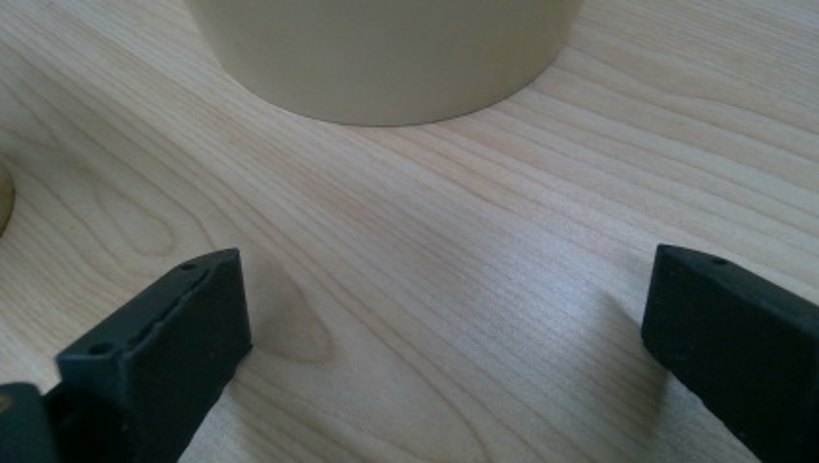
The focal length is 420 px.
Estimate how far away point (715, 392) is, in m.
0.068
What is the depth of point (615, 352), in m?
0.095
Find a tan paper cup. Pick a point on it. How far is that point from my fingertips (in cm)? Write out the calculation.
Where the fingertips would meet: at (441, 255), depth ~ 11.2 cm
Tan paper cup: at (354, 62), depth ~ 10.4 cm
Ahead = object depth - fingertip depth = 10.4 - 11.2 = -0.8 cm
Right of the fingertips ~ -2.2 cm
Down from the fingertips ~ -4.8 cm
Total distance = sqrt(ahead**2 + right**2 + down**2) = sqrt((-0.8)**2 + (-2.2)**2 + (-4.8)**2) = 5.3 cm
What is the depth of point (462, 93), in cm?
11.9
